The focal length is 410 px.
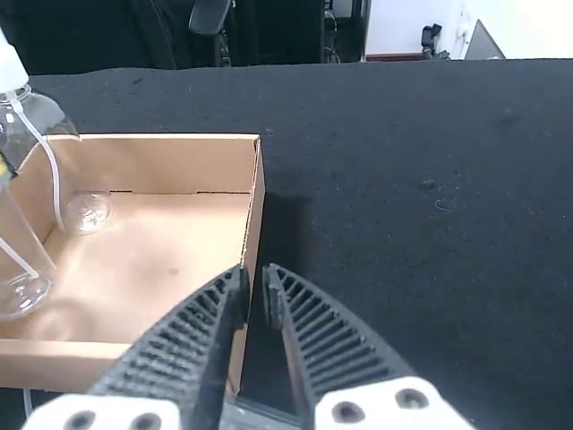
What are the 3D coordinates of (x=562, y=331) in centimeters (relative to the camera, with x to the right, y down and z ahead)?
(14.6, 6.3, 21.1)

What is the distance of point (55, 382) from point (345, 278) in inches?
6.00

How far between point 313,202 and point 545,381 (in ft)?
0.523

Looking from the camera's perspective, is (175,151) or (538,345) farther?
(175,151)

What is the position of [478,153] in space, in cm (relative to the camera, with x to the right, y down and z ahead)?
(14.5, -4.1, 29.8)

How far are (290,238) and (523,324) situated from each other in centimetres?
13.6

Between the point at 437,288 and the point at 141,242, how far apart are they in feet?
0.605

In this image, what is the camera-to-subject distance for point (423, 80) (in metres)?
0.362

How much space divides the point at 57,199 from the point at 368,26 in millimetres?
1535

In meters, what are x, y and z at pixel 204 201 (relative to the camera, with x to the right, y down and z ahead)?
(-0.053, -0.006, 0.285)

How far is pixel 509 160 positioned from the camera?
29.1 centimetres

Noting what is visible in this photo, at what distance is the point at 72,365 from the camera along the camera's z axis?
0.160m

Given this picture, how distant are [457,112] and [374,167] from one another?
95 mm

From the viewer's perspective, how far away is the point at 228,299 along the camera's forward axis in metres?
0.119

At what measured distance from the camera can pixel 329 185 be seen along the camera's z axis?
28.7 cm

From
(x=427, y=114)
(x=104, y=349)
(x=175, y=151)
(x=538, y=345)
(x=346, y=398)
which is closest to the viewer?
(x=346, y=398)

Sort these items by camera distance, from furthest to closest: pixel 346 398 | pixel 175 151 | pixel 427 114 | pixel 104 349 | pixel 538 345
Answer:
pixel 427 114, pixel 175 151, pixel 538 345, pixel 104 349, pixel 346 398

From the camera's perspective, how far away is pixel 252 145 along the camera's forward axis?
0.252m

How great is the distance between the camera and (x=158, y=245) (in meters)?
0.263

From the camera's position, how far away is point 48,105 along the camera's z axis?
0.229 metres

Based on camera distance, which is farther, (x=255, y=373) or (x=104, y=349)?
(x=255, y=373)

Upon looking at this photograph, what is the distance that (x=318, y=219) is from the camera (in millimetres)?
268

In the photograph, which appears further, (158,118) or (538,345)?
(158,118)
